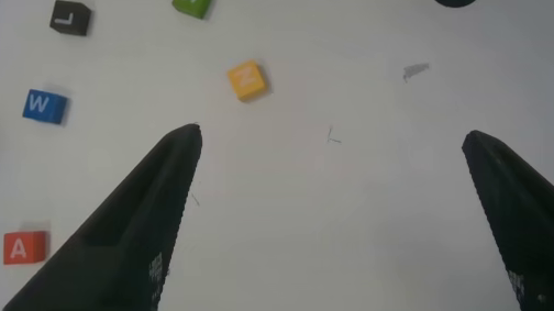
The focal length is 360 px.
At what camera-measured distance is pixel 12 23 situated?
1.300 ft

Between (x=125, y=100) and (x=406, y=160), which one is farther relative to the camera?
(x=125, y=100)

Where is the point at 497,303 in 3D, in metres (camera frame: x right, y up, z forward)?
(0.204, -0.137, 0.313)

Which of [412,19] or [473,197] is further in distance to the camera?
[412,19]

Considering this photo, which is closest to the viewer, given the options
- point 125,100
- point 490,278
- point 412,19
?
point 490,278

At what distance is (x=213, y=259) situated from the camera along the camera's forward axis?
34.7 cm

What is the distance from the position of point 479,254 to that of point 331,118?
0.190m

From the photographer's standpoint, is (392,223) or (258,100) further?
(258,100)

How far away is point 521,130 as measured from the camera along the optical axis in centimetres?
32.7

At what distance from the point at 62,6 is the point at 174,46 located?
11.8 cm

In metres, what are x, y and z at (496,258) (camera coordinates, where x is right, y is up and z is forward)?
(0.205, -0.097, 0.318)

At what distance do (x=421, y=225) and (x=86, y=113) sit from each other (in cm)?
35.2

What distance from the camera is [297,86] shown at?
1.165ft

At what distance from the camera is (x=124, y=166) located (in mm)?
367

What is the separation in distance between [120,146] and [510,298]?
40.2 cm

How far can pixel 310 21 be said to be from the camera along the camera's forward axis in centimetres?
36.0

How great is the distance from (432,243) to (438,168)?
7.1 cm

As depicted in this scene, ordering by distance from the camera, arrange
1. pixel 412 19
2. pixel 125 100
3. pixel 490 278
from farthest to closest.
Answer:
pixel 125 100
pixel 412 19
pixel 490 278

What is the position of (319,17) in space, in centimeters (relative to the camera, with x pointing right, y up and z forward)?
(4.3, 14.1, 35.9)

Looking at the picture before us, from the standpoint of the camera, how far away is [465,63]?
33.9 cm

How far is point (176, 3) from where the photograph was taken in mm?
362

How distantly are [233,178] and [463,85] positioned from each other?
9.59 inches

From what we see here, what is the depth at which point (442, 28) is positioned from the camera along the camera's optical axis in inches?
13.55
